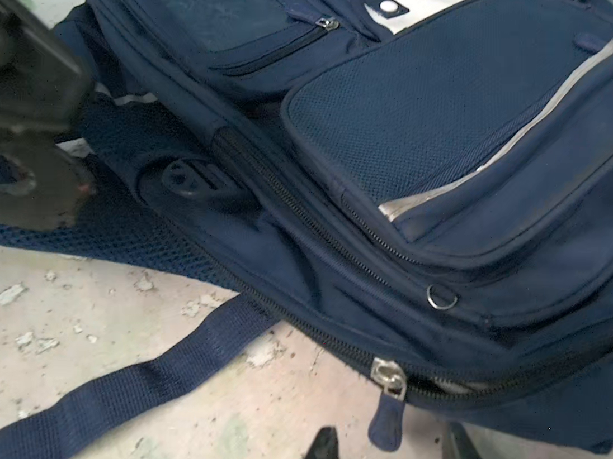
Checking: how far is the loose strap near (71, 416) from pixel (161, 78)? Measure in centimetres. 16.3 centimetres.
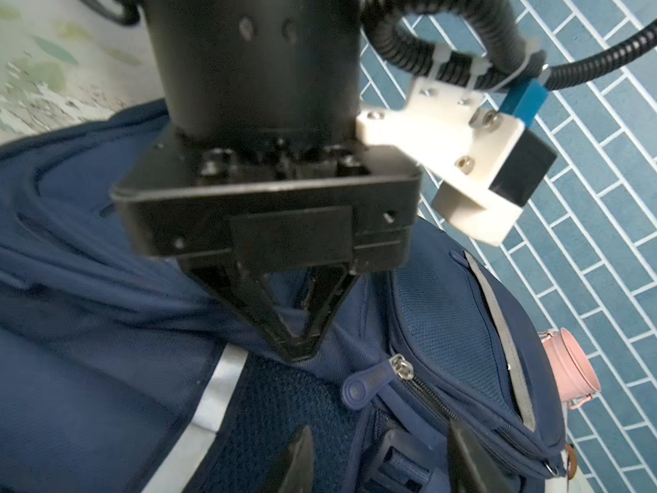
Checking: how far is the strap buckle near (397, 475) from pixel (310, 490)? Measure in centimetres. 6.1 centimetres.
